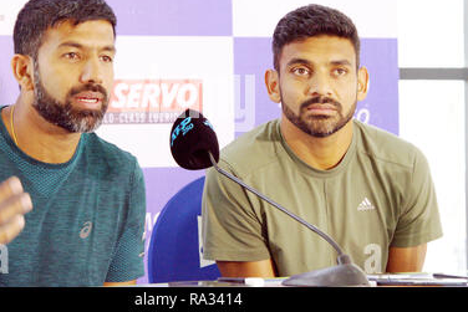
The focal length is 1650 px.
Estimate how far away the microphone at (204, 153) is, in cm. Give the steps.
Opposite edges: (185, 109), (364, 286)
Physical size across the line of sight ≈ 36.4 cm
Size in the image = sqrt((364 - 185)^2 + (286 - 109)^2) = 252 px
Depth = focal length * physical size / size in the image = 1650 * 36.4 / 252 = 238.3 cm
